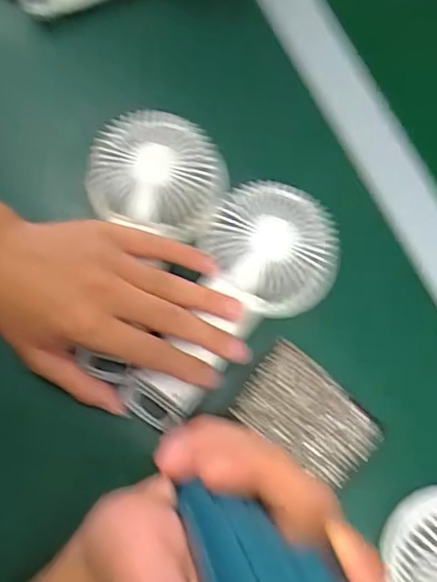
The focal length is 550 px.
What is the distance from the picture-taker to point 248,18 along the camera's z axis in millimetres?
374

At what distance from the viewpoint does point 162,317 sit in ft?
1.08

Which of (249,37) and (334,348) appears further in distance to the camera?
(334,348)

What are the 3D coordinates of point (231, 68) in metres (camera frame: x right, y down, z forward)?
(0.010, -0.167, 0.411)

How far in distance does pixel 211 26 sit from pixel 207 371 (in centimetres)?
24.1

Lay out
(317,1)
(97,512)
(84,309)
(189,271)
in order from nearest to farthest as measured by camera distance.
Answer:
1. (97,512)
2. (84,309)
3. (189,271)
4. (317,1)

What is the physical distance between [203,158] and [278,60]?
9.0 cm

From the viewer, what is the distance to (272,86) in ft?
1.31

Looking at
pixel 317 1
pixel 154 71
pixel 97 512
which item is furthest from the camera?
pixel 154 71

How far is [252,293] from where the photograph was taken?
14.10 inches

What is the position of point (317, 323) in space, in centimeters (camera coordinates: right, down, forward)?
(8.8, 2.9, 48.3)

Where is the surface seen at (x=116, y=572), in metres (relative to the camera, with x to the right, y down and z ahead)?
(-0.036, 0.100, 0.194)

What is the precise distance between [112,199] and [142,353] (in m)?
0.11

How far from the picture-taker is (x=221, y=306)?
347 millimetres

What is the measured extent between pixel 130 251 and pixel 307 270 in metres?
0.11

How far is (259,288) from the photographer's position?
35.6cm

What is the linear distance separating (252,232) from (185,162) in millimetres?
64

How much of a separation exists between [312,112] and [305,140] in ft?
0.10

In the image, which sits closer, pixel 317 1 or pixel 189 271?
pixel 189 271

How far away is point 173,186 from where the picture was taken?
0.36m

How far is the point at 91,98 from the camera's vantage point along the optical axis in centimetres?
52.4

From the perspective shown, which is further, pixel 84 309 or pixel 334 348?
pixel 334 348

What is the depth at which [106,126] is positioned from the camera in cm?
35.5
